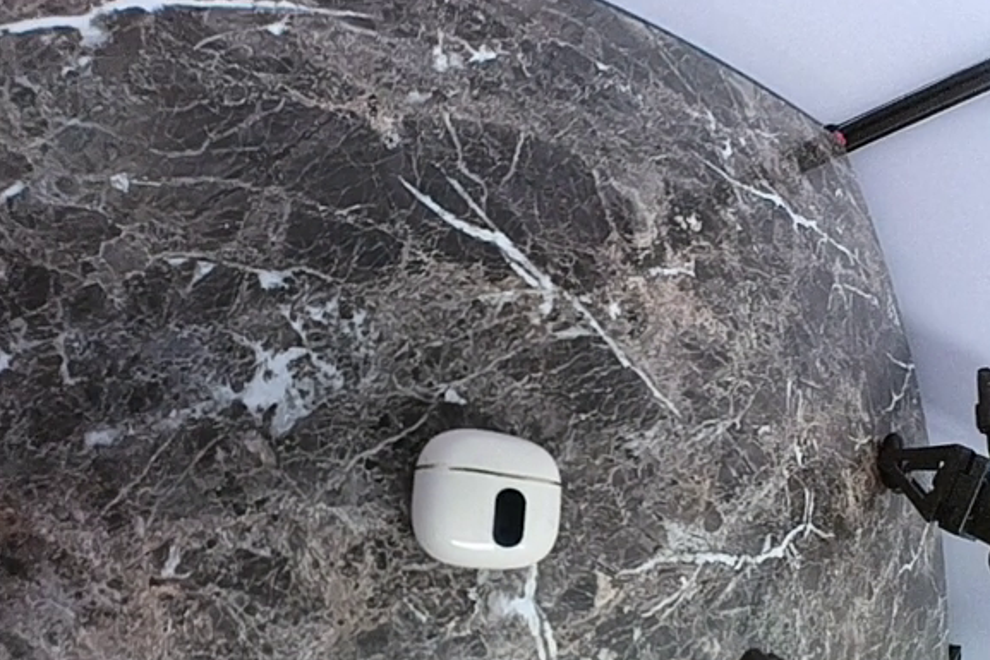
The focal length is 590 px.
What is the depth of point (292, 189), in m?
0.188
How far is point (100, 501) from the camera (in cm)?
13.6
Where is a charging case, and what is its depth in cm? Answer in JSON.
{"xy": [457, 513], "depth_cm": 17.5}
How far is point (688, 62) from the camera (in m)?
0.390
